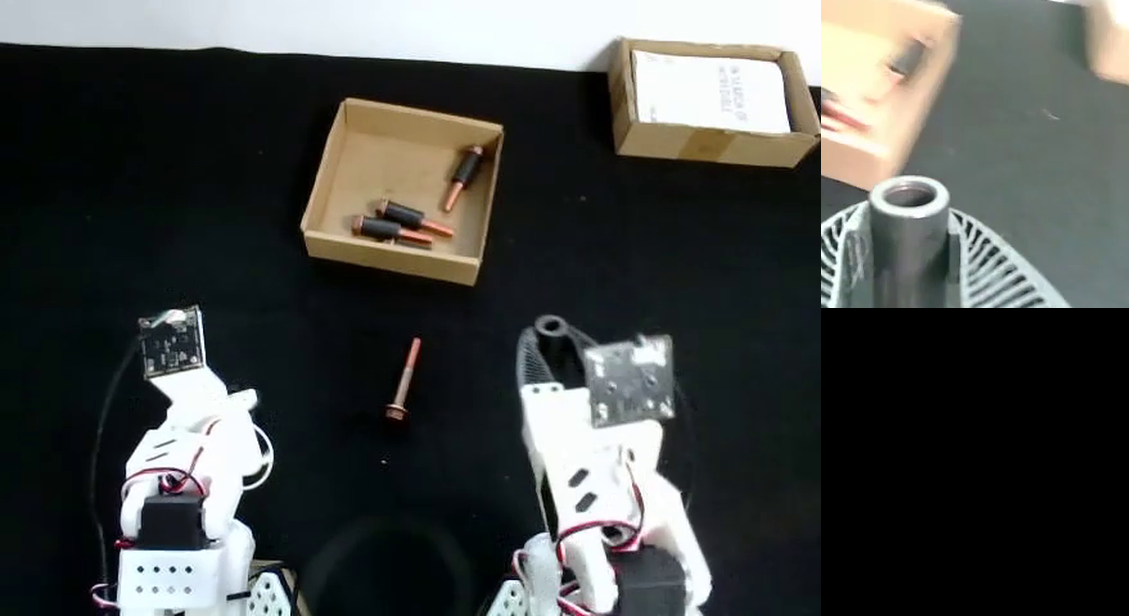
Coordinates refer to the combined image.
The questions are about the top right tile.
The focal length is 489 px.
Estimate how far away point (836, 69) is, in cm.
39.4
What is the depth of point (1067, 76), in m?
0.413
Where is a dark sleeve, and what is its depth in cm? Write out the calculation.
Position in the image: (906, 267)
Edges: (873, 256), (948, 256)
Size in pixels = 948 − 873 = 75 px
Physical size ≈ 1.9 cm
Distance from the camera = focal length × physical size / size in pixels = 489 × 1.9 / 75 = 12.4 cm
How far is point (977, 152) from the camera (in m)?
0.349
